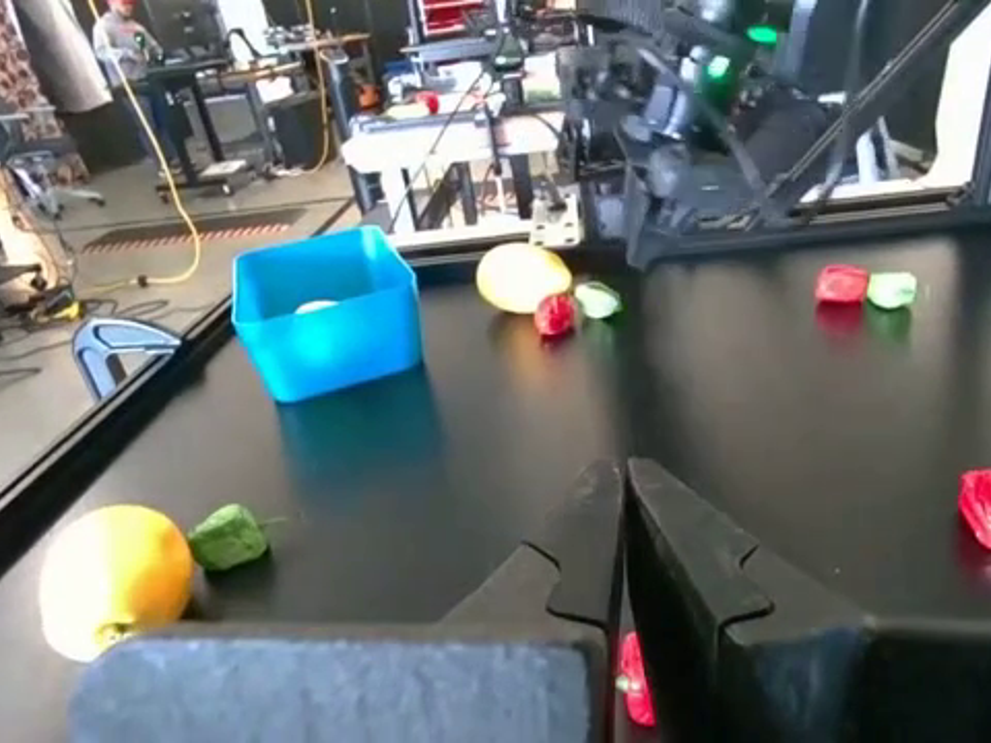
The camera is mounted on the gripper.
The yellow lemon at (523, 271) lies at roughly 520mm from the camera.
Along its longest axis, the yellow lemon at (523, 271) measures 76mm.
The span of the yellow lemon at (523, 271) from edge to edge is 54mm.
